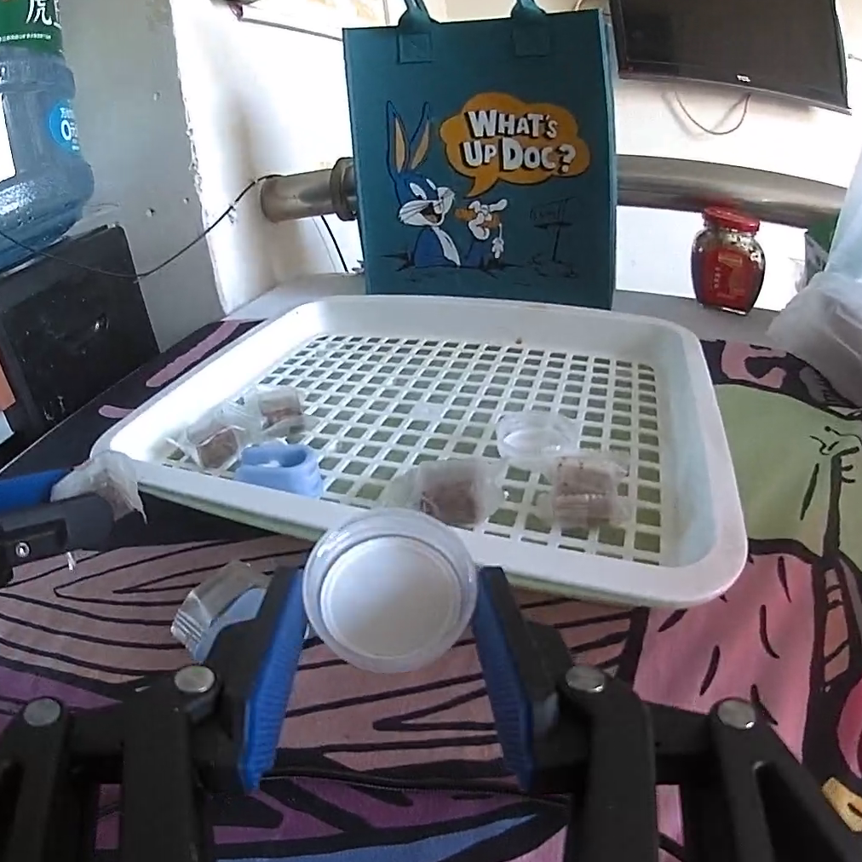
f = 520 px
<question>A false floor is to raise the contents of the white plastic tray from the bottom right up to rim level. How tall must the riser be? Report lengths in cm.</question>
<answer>2.8cm.</answer>
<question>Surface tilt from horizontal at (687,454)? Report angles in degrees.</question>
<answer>69 degrees.</answer>
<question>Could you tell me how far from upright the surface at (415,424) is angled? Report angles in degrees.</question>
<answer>89 degrees.</answer>
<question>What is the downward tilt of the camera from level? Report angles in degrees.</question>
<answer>32 degrees.</answer>
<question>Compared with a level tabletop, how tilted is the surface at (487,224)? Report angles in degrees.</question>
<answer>82 degrees.</answer>
